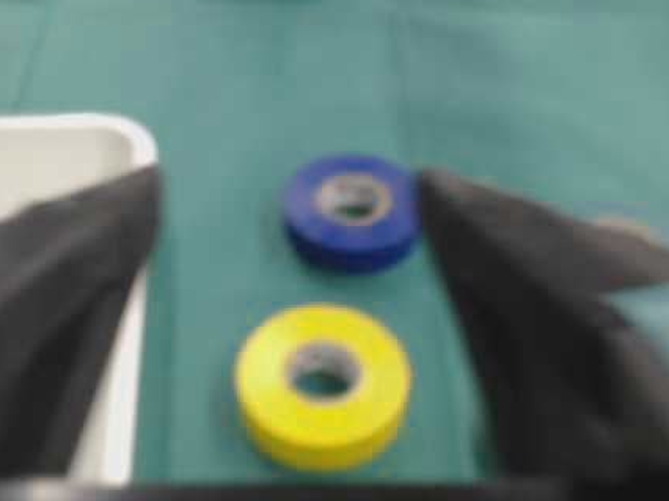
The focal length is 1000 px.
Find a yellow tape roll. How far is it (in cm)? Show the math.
Location: (313, 429)
Edge pixels: (236, 387), (409, 387)
Size in the image = 409 - 236 = 173 px
Actual size ≈ 7.5 cm
Distance from the camera = focal length × actual size / size in the image = 1000 × 7.5 / 173 = 43.4 cm
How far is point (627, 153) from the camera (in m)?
0.588
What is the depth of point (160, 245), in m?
0.523
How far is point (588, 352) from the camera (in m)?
0.100
